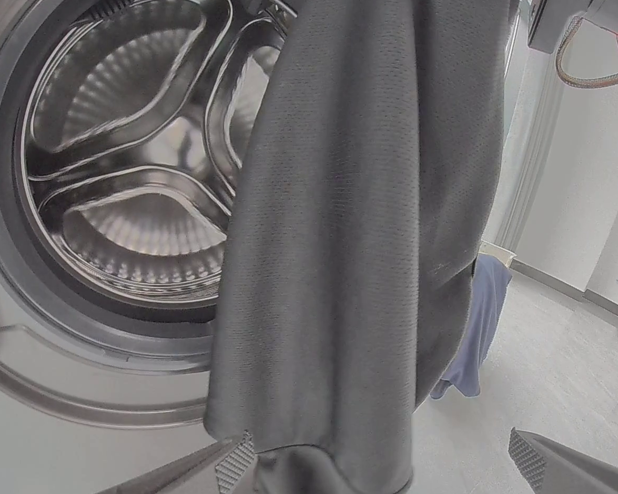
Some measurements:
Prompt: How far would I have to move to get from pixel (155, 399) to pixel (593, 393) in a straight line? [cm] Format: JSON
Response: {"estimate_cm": 119.6}

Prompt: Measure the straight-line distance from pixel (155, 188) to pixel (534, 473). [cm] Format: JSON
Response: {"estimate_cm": 50.7}

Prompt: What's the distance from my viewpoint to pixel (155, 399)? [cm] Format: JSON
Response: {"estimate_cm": 20.6}

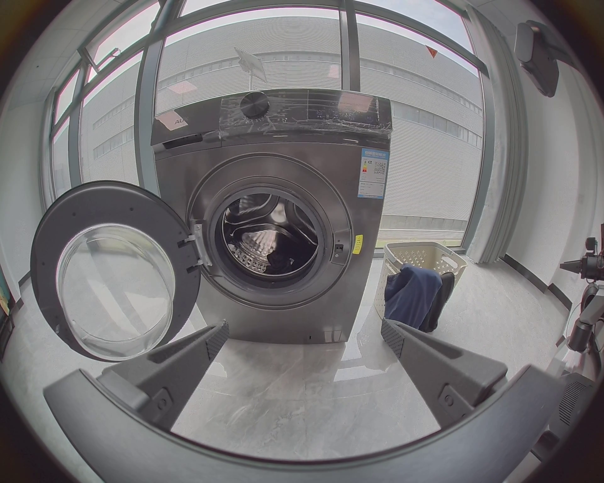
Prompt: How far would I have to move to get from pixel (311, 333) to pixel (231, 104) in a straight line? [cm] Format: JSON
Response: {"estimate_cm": 72.7}

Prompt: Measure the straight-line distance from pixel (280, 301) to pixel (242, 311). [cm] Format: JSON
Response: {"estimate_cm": 14.6}

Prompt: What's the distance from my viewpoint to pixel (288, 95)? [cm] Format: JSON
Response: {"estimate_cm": 26.3}

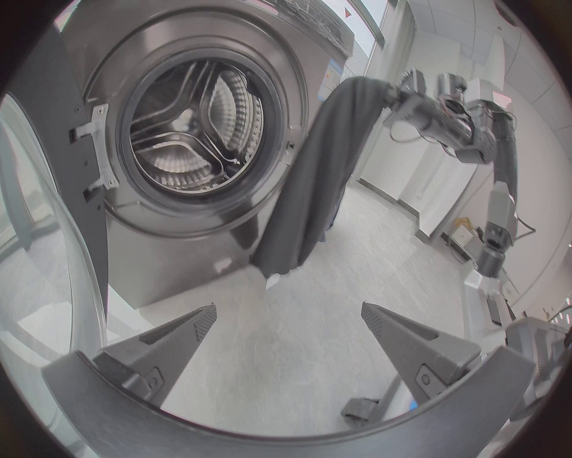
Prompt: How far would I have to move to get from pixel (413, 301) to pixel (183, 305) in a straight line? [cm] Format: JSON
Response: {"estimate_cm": 109.1}

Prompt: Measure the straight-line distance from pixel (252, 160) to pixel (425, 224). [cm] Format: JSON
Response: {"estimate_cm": 189.7}

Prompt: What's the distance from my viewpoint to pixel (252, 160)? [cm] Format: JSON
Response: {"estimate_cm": 38.4}

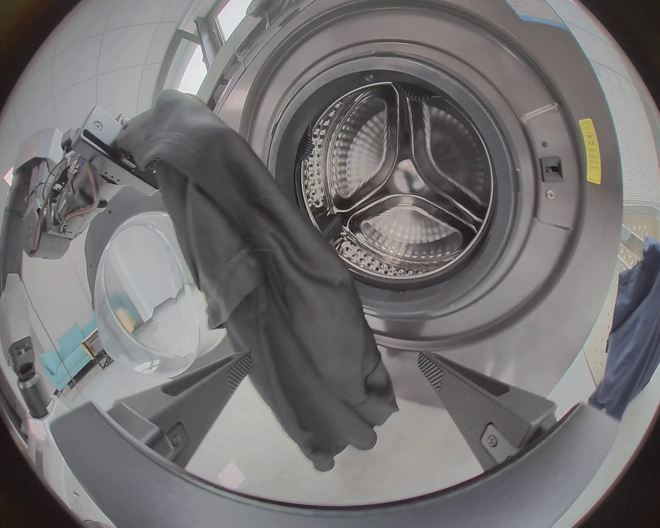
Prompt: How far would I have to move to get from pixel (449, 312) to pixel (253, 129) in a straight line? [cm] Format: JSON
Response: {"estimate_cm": 37.9}

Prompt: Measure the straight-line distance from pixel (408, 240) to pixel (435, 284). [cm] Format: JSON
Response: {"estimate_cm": 26.4}

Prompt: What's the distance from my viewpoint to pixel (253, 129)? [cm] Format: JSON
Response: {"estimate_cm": 22.2}

